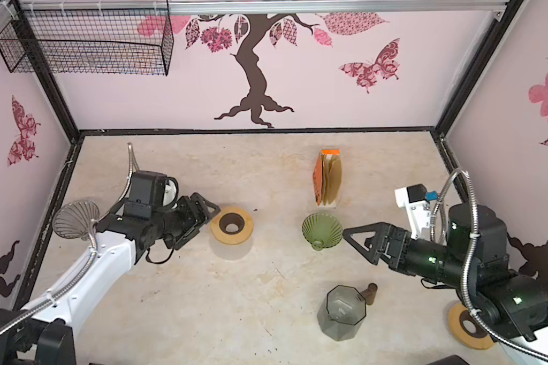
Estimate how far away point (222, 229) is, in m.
0.899
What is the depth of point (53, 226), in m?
0.920
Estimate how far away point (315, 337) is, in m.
0.843
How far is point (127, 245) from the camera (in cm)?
57.8
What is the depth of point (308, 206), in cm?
105.3
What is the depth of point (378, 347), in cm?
83.3
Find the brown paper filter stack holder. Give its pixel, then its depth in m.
(328, 167), 1.045 m
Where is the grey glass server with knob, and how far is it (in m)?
(342, 311), 0.920 m
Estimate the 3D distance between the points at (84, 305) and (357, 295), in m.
0.552
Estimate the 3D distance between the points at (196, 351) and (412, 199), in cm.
53.9
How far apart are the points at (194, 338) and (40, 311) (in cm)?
46.3
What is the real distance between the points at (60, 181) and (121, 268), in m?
0.705
